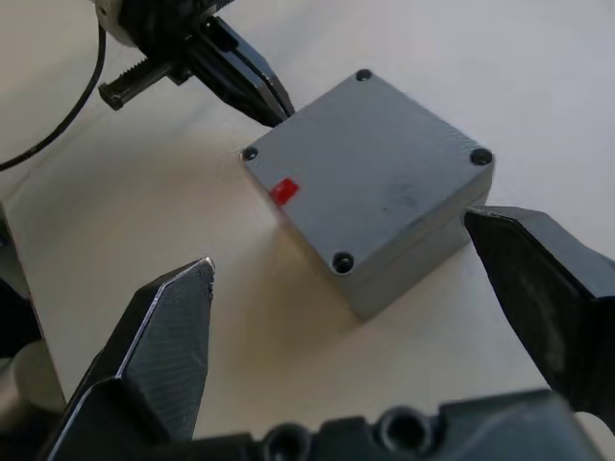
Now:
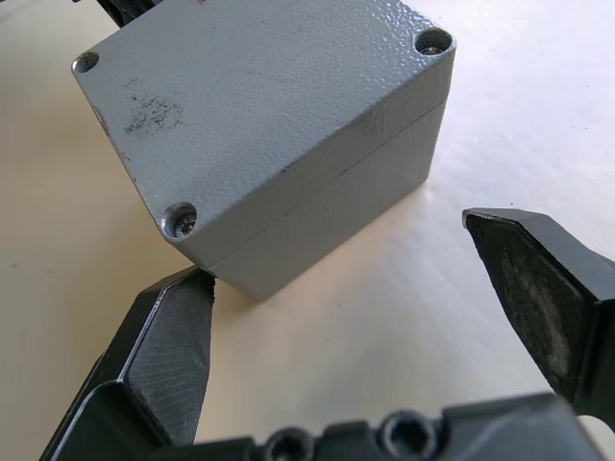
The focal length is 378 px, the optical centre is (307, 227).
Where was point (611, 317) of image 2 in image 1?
on the gripper
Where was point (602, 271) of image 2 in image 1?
on the gripper
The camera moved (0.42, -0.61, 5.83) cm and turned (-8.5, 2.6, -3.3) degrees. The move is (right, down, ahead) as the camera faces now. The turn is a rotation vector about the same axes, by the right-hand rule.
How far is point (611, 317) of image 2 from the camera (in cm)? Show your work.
Match in image 1: it moves with the camera, so can't triangulate
Depth ≈ 5.8 cm
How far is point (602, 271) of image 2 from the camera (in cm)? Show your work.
Match in image 1: it moves with the camera, so can't triangulate
Depth ≈ 6.3 cm
